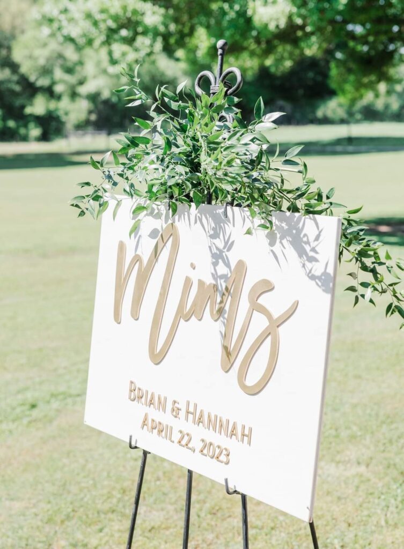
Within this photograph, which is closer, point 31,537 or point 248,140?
point 248,140

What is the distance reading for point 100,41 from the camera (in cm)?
1208

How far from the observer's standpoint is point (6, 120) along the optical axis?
44406mm

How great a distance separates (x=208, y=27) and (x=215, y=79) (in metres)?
9.04

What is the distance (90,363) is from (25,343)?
13.3 ft

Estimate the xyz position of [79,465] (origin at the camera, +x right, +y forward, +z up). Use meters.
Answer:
(-0.76, 3.96, -1.19)

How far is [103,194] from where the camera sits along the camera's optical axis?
225 centimetres

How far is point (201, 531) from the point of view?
3.35m

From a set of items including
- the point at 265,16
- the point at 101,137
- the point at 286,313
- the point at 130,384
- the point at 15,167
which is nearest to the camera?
the point at 286,313

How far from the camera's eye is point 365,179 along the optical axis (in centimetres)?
2166

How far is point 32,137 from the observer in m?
47.2

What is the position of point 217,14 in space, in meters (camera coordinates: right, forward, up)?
(0.26, 10.52, 4.30)

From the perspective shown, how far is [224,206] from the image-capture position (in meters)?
1.94

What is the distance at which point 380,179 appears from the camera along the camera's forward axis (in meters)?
21.6

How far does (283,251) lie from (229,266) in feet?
0.65

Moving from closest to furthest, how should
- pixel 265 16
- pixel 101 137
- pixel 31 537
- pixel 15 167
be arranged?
pixel 31 537 → pixel 265 16 → pixel 15 167 → pixel 101 137

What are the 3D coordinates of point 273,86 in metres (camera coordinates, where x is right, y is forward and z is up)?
(4.86, 43.03, 12.71)

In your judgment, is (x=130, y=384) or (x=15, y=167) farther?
(x=15, y=167)

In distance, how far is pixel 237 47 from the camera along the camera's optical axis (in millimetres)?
10781

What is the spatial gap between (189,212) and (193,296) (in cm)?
27

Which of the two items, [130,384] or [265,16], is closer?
[130,384]

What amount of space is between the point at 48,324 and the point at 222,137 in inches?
207

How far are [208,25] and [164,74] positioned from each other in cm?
2819
